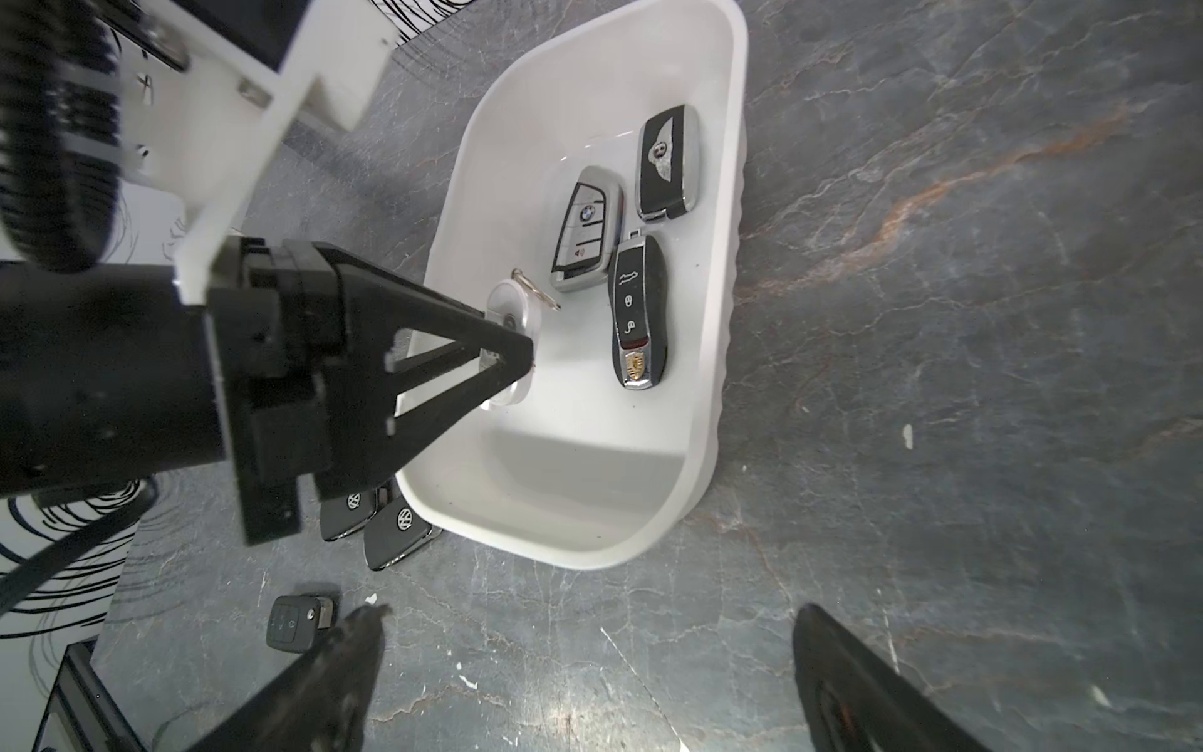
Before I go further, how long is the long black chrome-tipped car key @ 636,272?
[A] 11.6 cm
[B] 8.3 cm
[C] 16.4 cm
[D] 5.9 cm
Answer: B
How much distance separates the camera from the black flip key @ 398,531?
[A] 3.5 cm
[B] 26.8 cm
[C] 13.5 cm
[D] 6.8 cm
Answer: B
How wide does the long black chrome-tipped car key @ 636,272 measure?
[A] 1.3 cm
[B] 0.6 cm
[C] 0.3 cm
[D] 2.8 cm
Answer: D
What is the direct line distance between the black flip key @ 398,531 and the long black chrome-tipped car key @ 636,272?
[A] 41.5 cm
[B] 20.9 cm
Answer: B
